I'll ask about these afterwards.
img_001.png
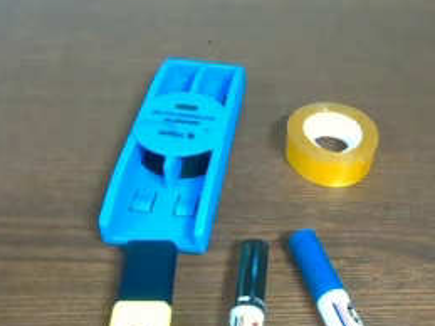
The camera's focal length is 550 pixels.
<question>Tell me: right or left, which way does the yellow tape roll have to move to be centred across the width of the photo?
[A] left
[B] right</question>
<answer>[A]</answer>
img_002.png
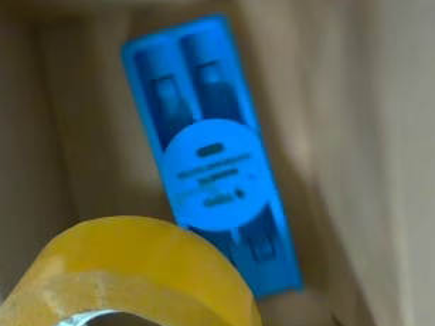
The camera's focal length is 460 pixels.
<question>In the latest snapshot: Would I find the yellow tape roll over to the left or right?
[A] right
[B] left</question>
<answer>[B]</answer>
